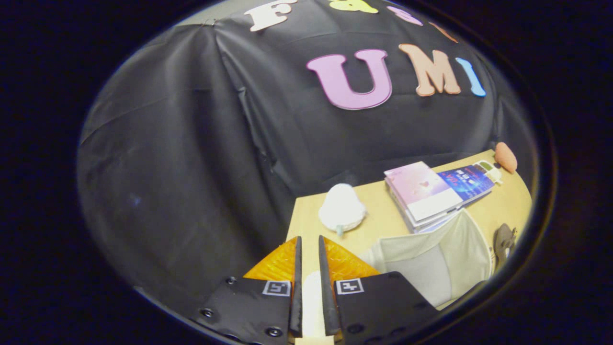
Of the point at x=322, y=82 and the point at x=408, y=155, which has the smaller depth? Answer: point at x=322, y=82
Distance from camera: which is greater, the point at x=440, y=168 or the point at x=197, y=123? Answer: point at x=440, y=168
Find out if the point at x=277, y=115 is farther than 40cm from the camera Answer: yes
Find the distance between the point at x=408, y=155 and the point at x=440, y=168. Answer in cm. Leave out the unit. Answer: 20.9
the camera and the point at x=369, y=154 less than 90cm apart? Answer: yes
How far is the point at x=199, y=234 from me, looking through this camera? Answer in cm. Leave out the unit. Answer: 31.2
